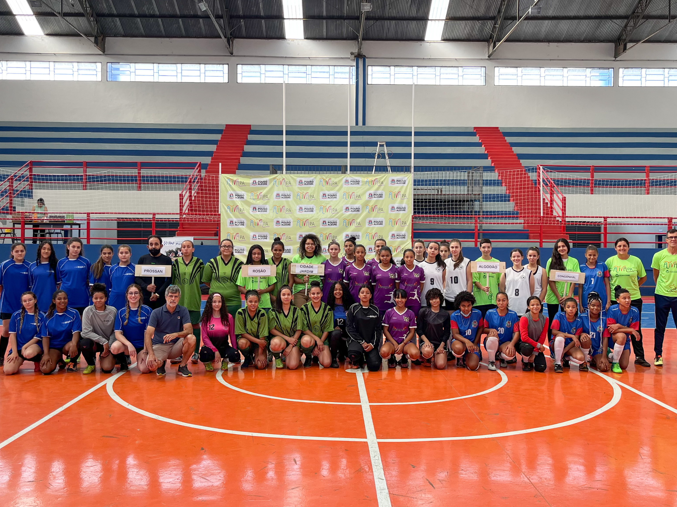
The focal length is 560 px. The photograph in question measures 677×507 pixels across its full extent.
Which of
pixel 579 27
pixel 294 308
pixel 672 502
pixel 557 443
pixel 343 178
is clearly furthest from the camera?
pixel 579 27

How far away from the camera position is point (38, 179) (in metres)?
21.1

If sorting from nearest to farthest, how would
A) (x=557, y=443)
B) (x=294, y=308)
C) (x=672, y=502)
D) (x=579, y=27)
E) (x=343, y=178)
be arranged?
(x=672, y=502) → (x=557, y=443) → (x=294, y=308) → (x=343, y=178) → (x=579, y=27)

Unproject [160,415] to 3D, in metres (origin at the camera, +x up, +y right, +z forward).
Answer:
(-1.66, -1.82, 5.73)

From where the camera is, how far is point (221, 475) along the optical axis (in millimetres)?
4296

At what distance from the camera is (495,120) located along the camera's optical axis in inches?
1019

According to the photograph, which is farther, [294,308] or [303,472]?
[294,308]

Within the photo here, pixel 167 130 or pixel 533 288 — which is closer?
pixel 533 288

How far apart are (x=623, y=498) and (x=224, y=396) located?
4127 millimetres

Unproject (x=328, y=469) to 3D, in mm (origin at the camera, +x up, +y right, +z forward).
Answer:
(-1700, -77, 4426)

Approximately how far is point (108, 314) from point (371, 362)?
12.0ft

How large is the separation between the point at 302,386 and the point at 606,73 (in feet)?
82.2

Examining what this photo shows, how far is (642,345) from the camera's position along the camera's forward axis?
29.9 ft

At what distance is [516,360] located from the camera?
8372 millimetres

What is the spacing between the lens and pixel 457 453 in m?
4.78

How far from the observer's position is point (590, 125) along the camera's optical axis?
84.9 feet

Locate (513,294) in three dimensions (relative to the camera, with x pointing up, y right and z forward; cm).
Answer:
(-61, 257, 826)

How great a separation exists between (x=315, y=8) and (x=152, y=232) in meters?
12.6

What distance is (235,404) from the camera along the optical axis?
20.2ft

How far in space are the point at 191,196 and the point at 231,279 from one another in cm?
1113

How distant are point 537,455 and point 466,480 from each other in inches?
34.4

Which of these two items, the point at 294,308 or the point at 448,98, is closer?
the point at 294,308

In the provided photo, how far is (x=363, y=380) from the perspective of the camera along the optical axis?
23.9 ft
